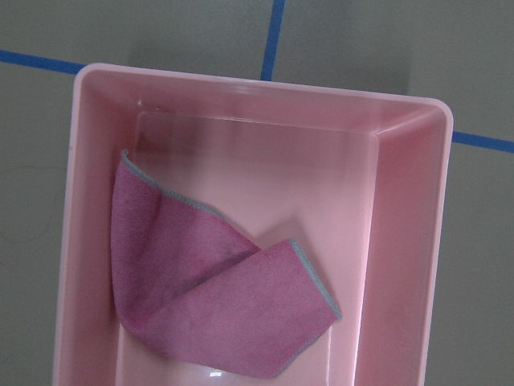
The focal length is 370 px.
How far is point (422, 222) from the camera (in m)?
0.263
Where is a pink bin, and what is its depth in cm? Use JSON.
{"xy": [257, 88], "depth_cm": 24.0}
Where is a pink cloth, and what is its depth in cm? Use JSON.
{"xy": [216, 305], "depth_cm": 31.2}
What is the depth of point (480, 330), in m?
0.356
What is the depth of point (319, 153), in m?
0.340
